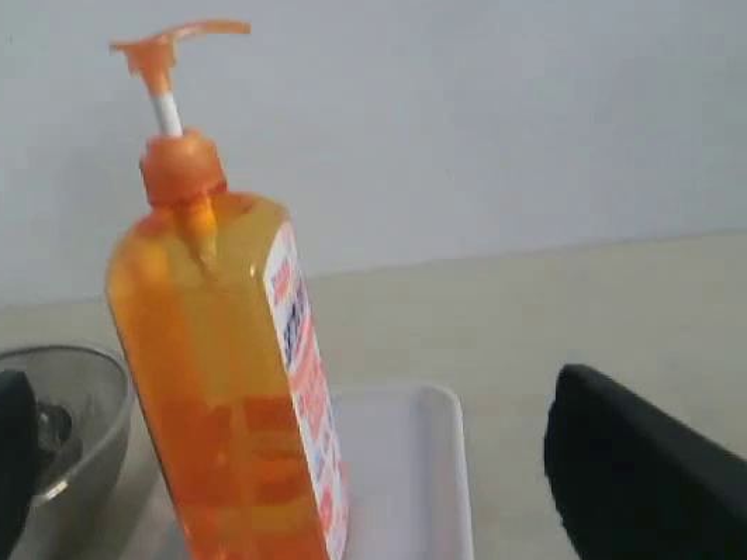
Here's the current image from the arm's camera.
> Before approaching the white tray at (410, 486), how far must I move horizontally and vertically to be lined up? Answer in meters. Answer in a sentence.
Adjust 0.074 m right and 0.224 m down.
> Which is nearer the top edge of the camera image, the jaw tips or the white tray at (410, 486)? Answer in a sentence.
The jaw tips are closer to the top edge than the white tray at (410, 486).
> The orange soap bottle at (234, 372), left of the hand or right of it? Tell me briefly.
Left, judging by the image.
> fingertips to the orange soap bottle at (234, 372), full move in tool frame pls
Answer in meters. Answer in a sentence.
The gripper should go 0.025 m left, 0.098 m down and 0.169 m forward.
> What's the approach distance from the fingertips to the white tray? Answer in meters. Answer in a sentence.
The white tray is 0.241 m ahead.
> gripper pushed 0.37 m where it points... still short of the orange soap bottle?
no
